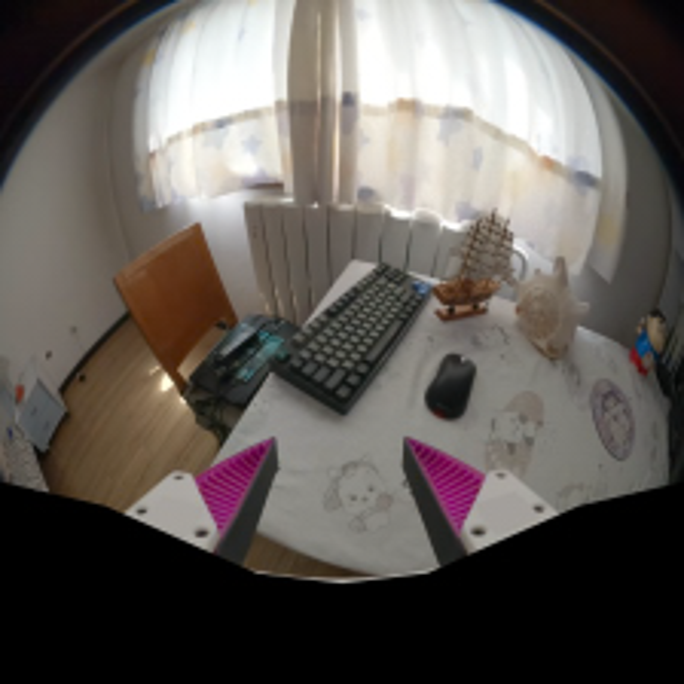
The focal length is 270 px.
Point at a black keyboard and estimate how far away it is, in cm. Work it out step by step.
Location: (364, 334)
Endpoints: (323, 309), (385, 359)
Span in pixels = sqrt((385 - 323)^2 + (359 - 309)^2) = 80 px
True span: about 13.4 cm
Distance from the camera = focal length * true span / span in pixels = 270 * 13.4 / 80 = 45.2 cm
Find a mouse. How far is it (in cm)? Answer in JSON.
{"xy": [453, 386], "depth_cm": 36.7}
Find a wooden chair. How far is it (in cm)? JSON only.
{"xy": [172, 300], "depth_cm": 65.0}
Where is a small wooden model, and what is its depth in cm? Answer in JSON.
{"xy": [468, 285], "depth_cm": 46.2}
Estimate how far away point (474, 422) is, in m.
0.35
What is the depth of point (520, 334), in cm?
48.9
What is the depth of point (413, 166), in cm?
58.1
